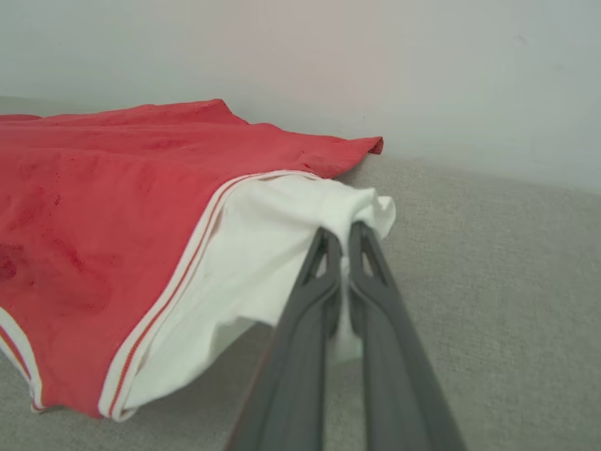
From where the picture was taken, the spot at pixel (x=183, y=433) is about 18cm away.
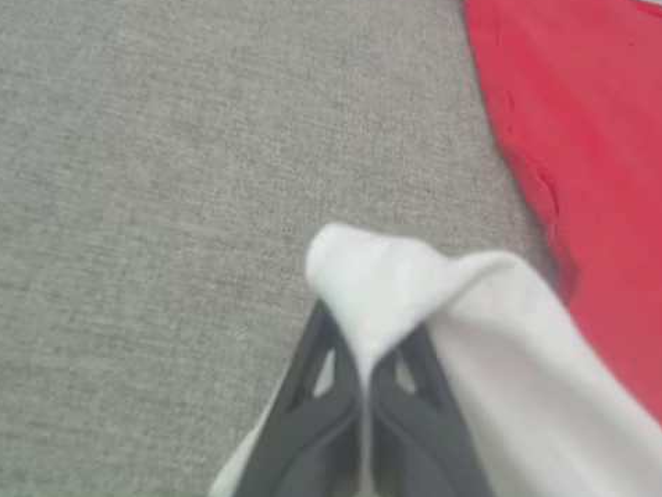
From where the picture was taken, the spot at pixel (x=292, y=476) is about 7cm away.
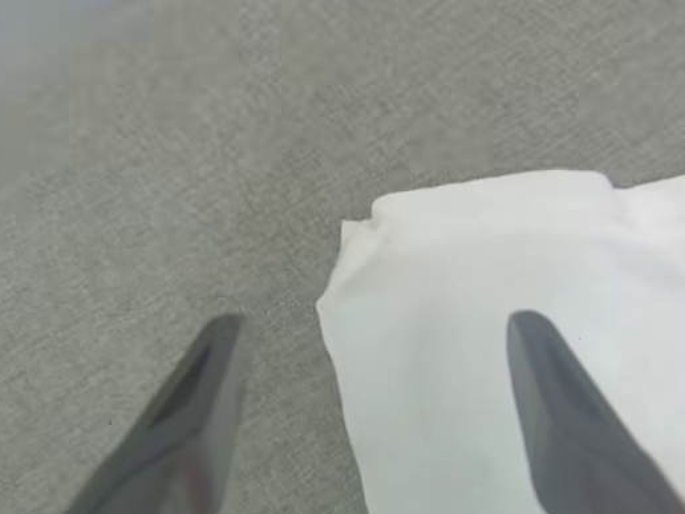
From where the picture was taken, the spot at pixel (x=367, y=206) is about 19cm away.
